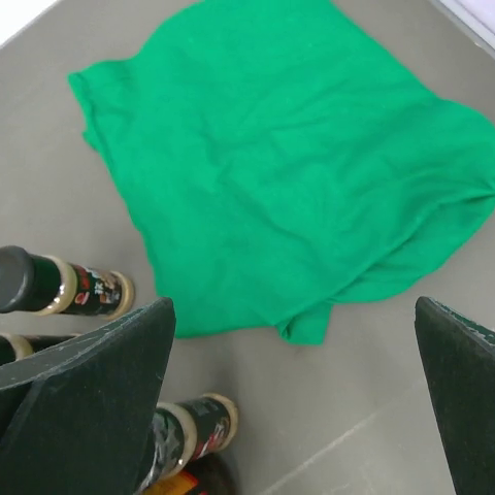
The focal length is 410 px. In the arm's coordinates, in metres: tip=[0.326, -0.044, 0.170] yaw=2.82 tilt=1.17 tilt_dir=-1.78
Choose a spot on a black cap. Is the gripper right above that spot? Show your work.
Black cap: pixel (5, 273)
Spot straight below the gripper: (347, 335)
Error right in the picture ≈ -0.190 m
Error up in the picture ≈ 0.030 m
Picture right, in the arm's axes = (cos(yaw), sin(yaw)) = (cos(2.82), sin(2.82)) = (-0.949, 0.316)
Picture up, in the arm's axes = (-sin(yaw), cos(yaw)) = (-0.316, -0.949)
Move = error right × picture right + error up × picture up = -0.190 × (-0.949, 0.316) + 0.030 × (-0.316, -0.949) = (0.171, -0.089) m
Target = tip + move = (0.326, -0.044) + (0.171, -0.089) = (0.497, -0.133) m
Distance to move = √(0.171² + (-0.089)²) = 0.193 m
Lined up (within 0.02 m)? 0.193 ≥ 0.02, so no
